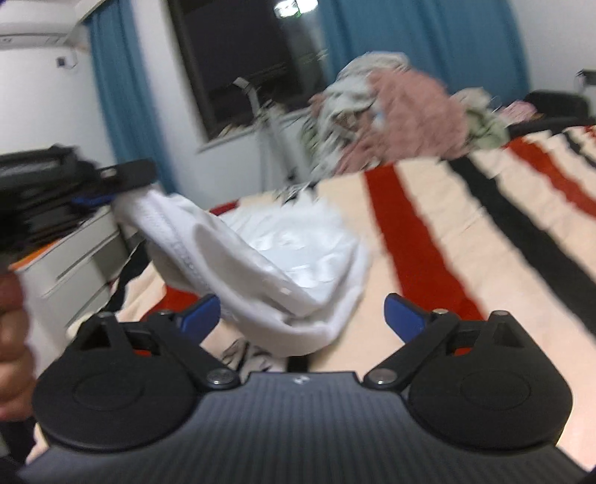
lens-to-striped bedspread at x=440, y=231 distance - 0.41 m
lens-to-point x=454, y=281 distance - 0.30 m
lens-to-point x=95, y=145 distance - 1.58 m
lens-to-point x=366, y=121 distance - 1.19 m
